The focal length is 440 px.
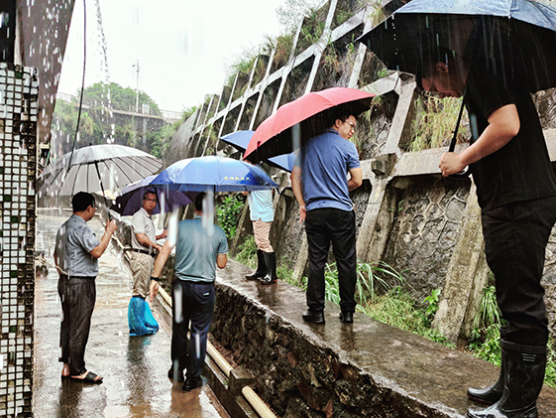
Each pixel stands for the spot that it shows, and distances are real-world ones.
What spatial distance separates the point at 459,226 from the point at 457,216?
133mm

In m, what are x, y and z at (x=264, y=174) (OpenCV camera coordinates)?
(-0.15, -0.39, 4.90)

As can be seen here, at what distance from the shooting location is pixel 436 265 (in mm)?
4510

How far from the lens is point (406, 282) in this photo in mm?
4839

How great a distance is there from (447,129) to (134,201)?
4.12m

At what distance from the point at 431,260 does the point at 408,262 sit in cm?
35

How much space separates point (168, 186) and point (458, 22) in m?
3.55

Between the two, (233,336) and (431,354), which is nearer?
(431,354)

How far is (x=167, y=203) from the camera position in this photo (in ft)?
20.0

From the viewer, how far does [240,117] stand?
1254 centimetres

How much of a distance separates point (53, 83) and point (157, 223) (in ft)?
42.6

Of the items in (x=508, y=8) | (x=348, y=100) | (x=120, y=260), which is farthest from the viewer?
(x=120, y=260)

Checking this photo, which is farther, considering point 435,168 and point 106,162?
point 106,162

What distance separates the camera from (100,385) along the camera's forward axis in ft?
14.6

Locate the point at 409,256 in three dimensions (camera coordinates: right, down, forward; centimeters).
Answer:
(149, 54, 491)

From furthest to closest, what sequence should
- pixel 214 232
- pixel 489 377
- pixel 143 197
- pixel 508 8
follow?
1. pixel 143 197
2. pixel 214 232
3. pixel 489 377
4. pixel 508 8

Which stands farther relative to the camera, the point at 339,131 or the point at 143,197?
the point at 143,197

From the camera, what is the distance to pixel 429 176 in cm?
483

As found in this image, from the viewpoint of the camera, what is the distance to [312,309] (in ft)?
10.8

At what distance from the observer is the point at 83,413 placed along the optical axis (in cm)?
387

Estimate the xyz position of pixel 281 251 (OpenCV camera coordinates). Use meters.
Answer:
(0.07, 0.76, 7.83)

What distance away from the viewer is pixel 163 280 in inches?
345

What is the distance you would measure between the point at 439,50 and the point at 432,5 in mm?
189
